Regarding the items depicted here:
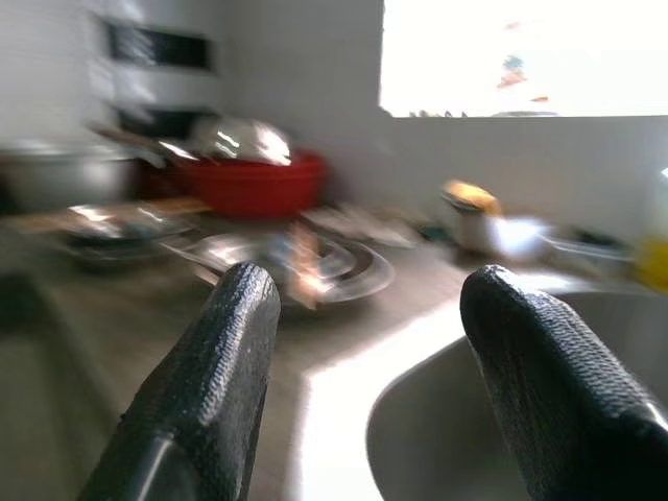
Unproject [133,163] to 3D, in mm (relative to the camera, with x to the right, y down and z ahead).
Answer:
(-393, -160, 813)

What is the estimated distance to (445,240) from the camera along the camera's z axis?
0.65 meters

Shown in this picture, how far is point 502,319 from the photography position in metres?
0.08

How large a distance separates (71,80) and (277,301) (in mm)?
1127

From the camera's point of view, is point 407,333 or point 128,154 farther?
point 128,154

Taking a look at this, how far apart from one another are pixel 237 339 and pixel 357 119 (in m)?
0.85

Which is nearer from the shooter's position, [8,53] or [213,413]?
[213,413]

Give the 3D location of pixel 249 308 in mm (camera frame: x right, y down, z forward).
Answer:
(-16, 12, 79)

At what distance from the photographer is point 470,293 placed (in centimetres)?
9.8

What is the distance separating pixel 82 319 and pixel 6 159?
588 mm

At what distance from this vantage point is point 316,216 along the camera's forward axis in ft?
2.66

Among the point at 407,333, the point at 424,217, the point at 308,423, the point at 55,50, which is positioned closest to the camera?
the point at 308,423

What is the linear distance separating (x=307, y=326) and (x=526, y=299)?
303 mm

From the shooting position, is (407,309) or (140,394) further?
(407,309)

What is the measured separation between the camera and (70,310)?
1.293 ft

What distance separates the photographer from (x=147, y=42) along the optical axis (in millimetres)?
1057

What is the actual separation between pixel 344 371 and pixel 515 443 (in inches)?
9.13

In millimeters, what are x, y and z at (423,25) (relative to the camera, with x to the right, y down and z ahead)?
(174, -438, 835)

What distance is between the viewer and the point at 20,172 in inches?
30.43

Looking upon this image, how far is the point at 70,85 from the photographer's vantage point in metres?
0.97

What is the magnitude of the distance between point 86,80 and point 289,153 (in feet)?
1.88

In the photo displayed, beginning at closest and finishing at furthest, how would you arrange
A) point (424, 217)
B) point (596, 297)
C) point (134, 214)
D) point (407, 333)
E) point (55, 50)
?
point (407, 333), point (596, 297), point (134, 214), point (424, 217), point (55, 50)

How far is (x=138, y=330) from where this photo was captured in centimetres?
35.7
